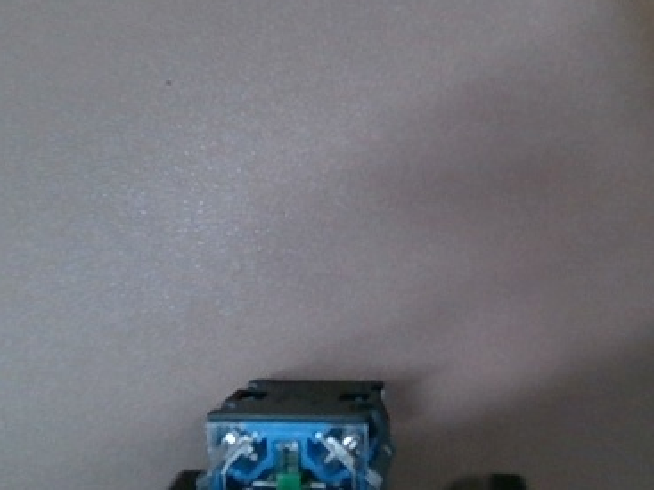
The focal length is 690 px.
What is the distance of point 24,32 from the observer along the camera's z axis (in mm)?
170

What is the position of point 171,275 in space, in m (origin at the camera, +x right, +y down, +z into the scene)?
(-0.036, 0.007, 0.169)

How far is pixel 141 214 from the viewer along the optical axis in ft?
0.553

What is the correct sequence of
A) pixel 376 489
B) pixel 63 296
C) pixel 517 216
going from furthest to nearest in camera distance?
pixel 63 296, pixel 517 216, pixel 376 489

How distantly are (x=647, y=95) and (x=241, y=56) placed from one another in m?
0.090

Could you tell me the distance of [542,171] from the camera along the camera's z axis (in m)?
0.149

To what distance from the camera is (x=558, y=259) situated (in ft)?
0.492

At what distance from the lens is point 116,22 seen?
0.165m

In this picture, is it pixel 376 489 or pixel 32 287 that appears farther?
pixel 32 287

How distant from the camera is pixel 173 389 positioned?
171 millimetres

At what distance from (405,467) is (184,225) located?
0.077 metres

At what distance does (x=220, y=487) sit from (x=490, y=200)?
82mm

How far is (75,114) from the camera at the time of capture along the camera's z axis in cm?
17.0

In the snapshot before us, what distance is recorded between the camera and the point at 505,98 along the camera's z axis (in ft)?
0.489

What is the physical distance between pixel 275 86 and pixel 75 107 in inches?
1.91

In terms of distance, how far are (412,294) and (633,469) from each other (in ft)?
0.213

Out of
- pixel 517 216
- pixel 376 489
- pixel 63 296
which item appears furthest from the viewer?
pixel 63 296

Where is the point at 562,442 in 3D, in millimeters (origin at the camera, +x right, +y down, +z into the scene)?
(54, 46, 154)

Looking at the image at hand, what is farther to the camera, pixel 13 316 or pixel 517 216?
pixel 13 316

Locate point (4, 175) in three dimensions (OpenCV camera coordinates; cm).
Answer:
(-7.7, -1.7, 17.5)

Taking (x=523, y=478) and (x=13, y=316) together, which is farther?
(x=13, y=316)

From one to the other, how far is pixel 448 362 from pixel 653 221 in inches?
2.19

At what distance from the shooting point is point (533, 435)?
15.5 cm
